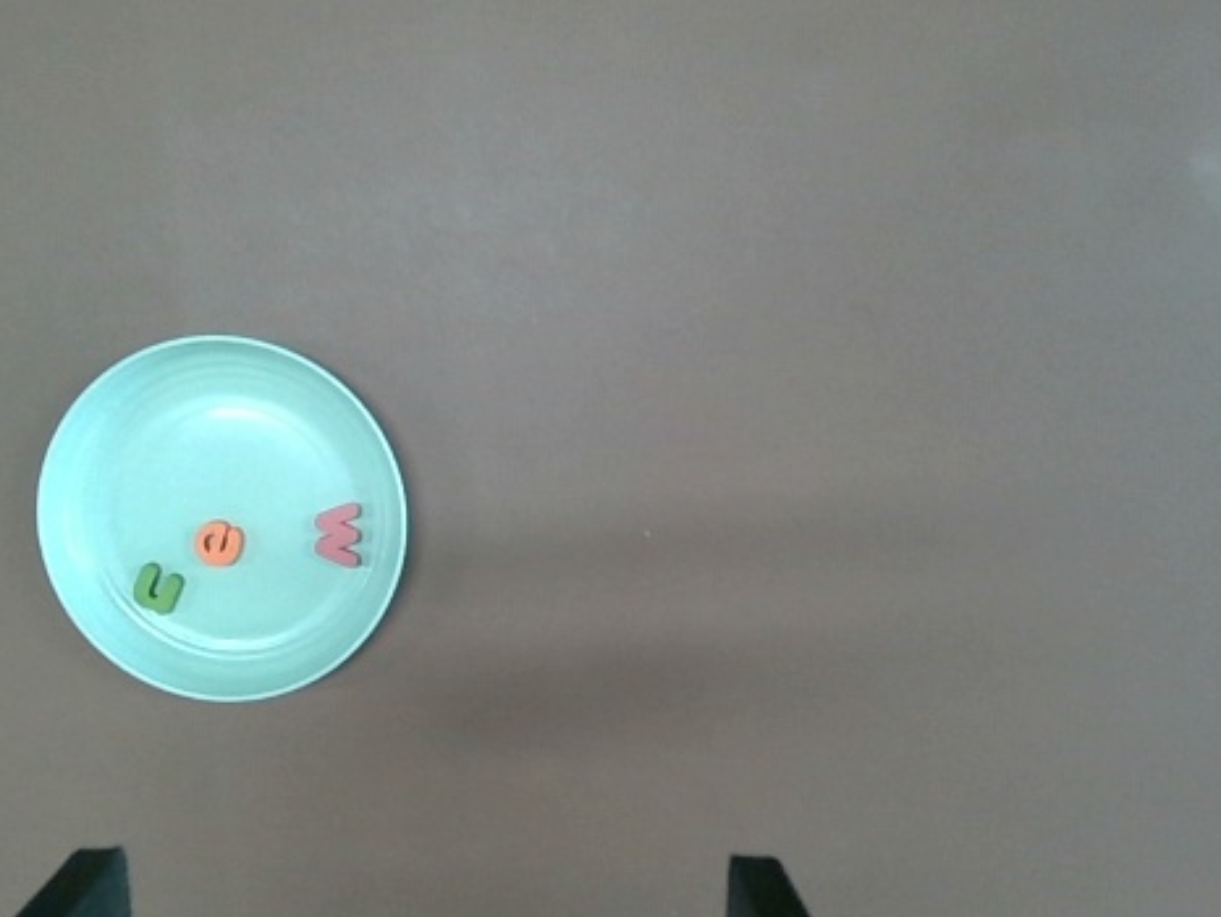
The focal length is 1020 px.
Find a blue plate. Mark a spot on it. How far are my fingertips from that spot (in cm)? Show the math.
Where the fingertips would meet: pixel (437, 876), depth ≈ 16.4 cm
Blue plate: pixel (221, 488), depth ≈ 56.1 cm
Ahead = object depth − fingertip depth = 56.1 − 16.4 = 39.7 cm
Right of the fingertips ≈ -14.6 cm
Down from the fingertips ≈ -7.0 cm
Total distance = √(ahead² + right² + down²) = √(39.7² + (-14.6)² + (-7.0)²) = 42.9 cm
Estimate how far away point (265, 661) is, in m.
0.57
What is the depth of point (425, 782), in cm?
58.7
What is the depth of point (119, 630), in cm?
56.1
